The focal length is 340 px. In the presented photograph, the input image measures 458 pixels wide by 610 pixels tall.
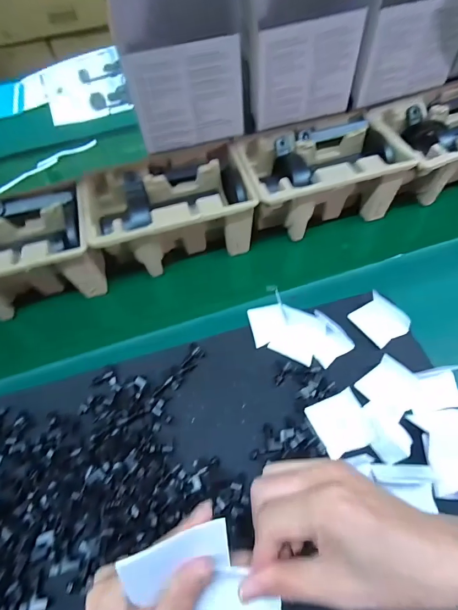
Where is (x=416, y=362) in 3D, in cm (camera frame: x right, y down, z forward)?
(22.9, 7.0, 41.6)

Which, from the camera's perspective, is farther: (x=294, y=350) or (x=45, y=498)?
(x=294, y=350)

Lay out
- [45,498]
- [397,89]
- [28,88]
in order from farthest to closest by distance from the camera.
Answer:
[28,88] > [397,89] > [45,498]

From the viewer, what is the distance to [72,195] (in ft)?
1.559

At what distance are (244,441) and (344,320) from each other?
7.96 inches

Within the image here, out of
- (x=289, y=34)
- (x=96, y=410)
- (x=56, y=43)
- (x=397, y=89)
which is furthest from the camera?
(x=56, y=43)

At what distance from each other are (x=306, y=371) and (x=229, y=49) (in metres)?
0.407

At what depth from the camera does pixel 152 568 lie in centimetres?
18.6

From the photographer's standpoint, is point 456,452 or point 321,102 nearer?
point 456,452

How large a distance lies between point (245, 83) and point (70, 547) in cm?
62.1

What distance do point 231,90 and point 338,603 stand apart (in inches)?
20.85

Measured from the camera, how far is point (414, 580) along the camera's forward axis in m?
0.175

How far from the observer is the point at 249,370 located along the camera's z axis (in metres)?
0.427

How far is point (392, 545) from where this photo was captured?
17.9 cm

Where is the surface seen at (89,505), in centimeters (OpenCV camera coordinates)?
(-14.0, 20.1, 34.2)

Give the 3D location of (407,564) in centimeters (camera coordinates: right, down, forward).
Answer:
(9.2, 13.4, 17.7)

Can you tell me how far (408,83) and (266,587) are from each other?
0.646 metres

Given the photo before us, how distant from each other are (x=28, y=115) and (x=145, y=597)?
0.919m

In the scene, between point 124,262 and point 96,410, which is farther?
point 124,262

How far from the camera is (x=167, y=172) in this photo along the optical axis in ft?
1.649

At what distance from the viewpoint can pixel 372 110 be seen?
0.520 meters

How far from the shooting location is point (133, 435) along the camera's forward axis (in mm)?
369

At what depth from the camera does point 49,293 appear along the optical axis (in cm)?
51.0
